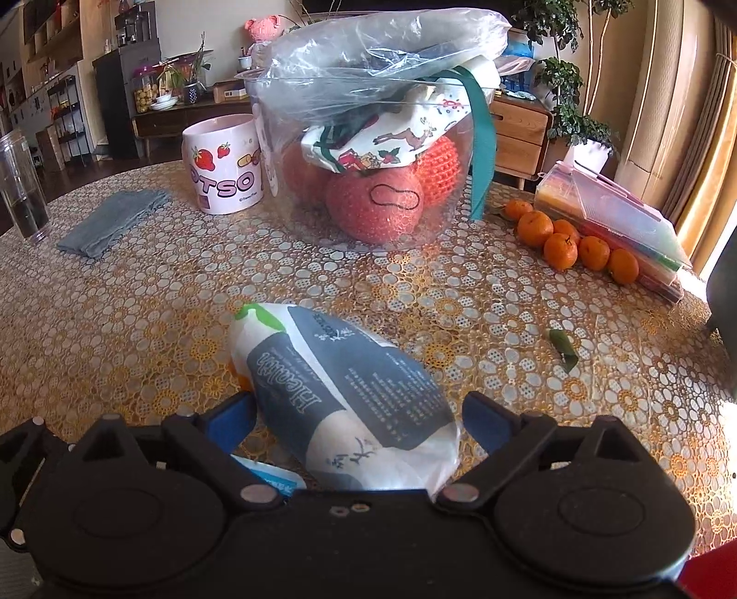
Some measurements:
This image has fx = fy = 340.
What depth would a depth sensor at the camera report for the point at <524, 394>, in centimeters?
19.2
Guess how far the point at <474, 355> is from the lens. In centimeters, please.
21.4
Is the point at <264, 282> less than 59 cm from the camera? (Y/N)
Y
Range to the point at <174, 549>, in centimeters?
3.8
The point at <221, 94> is how far from the camera, in centimeters?
148.9
Let me know the depth of the point at <358, 31>. In centimeters, please.
20.7
